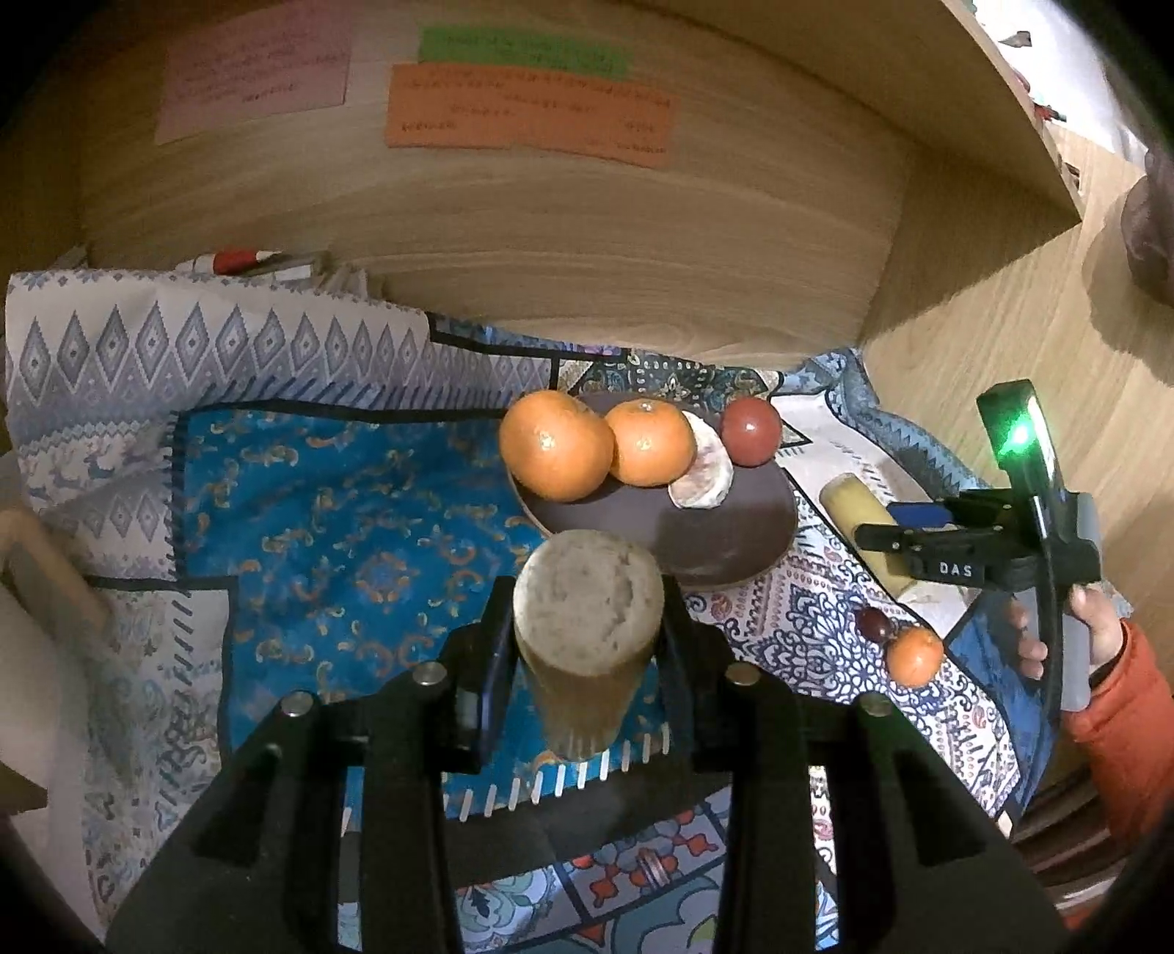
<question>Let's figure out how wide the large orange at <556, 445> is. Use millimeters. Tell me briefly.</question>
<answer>Width-wise, the large orange at <556, 445> comes in at 63mm.</answer>
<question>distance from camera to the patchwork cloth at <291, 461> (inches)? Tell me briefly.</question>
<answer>The camera sees the patchwork cloth at <291, 461> at a depth of 7.5in.</answer>
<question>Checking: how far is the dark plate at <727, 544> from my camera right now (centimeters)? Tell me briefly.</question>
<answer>The estimated depth of the dark plate at <727, 544> from the camera is 26.3cm.</answer>
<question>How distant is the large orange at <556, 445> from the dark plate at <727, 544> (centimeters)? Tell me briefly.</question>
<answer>Going straight from the dark plate at <727, 544> to the large orange at <556, 445> covers 12.1cm.</answer>
